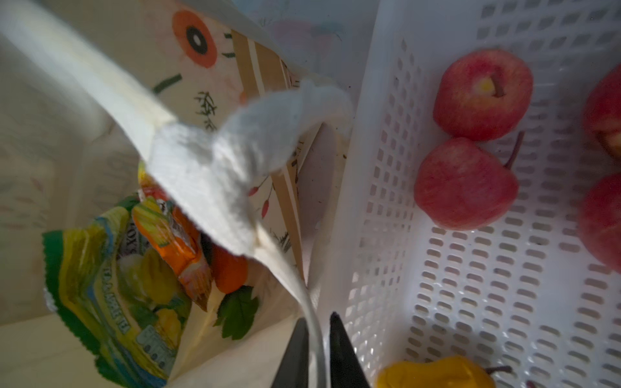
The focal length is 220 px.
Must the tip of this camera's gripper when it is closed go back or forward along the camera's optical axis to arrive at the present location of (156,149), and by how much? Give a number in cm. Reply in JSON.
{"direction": "back", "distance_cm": 3.9}

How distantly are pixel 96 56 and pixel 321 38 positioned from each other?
0.912ft

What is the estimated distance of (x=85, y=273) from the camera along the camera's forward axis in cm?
14.0

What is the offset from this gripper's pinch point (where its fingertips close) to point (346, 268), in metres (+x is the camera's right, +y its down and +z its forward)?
(0.020, -0.014, 0.036)

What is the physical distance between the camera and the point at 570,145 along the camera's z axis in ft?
0.499

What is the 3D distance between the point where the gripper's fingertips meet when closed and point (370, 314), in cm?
8.3

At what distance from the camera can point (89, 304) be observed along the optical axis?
14.1 cm

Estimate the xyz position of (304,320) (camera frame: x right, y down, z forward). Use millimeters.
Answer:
(-4, 44, 88)

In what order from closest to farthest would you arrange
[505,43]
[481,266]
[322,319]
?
[322,319] → [505,43] → [481,266]

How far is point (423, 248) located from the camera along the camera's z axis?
197 mm

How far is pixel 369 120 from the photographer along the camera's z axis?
0.128 metres

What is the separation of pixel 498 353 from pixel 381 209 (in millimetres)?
141

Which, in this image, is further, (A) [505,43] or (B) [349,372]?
(A) [505,43]

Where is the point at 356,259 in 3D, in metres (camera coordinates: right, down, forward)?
(0.026, 0.033, 0.136)

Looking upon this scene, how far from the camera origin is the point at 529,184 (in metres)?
0.162

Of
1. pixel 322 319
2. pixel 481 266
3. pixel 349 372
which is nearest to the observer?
pixel 349 372

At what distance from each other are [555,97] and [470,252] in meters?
0.120

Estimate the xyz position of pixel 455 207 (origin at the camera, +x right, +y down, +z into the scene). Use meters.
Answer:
(0.090, 0.003, 0.141)

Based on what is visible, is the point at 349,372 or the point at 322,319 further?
the point at 322,319

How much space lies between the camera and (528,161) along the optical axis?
6.41 inches

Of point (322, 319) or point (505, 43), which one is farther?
point (505, 43)

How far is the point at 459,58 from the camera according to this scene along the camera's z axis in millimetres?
160

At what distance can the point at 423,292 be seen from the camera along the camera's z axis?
0.196 m

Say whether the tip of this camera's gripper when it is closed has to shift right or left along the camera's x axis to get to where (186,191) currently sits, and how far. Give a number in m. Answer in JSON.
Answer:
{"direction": "left", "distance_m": 0.033}

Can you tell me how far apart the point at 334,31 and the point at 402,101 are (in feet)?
0.603

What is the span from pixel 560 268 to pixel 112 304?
1.027 feet

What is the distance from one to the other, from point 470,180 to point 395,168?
0.044 metres
